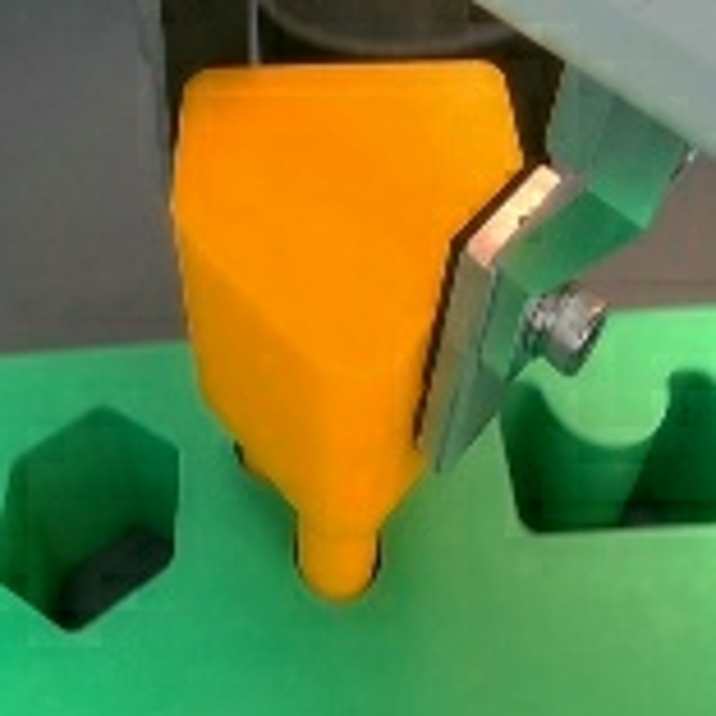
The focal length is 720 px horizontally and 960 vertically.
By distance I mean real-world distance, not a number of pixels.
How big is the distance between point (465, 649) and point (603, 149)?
101mm

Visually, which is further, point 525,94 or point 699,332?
point 525,94

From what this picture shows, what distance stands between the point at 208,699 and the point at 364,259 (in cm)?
8.7

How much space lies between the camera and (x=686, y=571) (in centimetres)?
18.0

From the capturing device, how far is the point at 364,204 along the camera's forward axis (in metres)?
0.13

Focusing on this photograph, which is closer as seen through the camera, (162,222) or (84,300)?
(84,300)

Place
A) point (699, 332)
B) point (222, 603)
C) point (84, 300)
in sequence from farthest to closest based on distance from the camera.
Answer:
point (84, 300), point (699, 332), point (222, 603)

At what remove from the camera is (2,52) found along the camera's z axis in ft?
1.27

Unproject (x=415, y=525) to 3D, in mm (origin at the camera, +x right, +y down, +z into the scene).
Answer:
(14, 32, 184)

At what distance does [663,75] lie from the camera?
0.231 feet

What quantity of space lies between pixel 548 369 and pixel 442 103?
0.287ft

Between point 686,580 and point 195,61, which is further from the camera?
point 686,580

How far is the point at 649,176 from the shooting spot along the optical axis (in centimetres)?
9.5

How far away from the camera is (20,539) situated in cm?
19.2

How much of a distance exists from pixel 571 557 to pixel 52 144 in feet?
0.94

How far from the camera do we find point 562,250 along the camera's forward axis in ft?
0.34

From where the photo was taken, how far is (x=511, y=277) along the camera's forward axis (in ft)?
0.34

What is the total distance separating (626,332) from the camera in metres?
0.22

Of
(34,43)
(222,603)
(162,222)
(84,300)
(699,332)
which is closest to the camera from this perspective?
(222,603)

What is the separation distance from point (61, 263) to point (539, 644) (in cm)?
23.1

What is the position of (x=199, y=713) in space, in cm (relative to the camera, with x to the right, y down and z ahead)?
(-3.6, 6.1, 15.7)

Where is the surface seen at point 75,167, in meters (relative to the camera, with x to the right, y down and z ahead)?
(-0.135, -0.069, 0.336)

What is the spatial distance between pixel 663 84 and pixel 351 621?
122mm
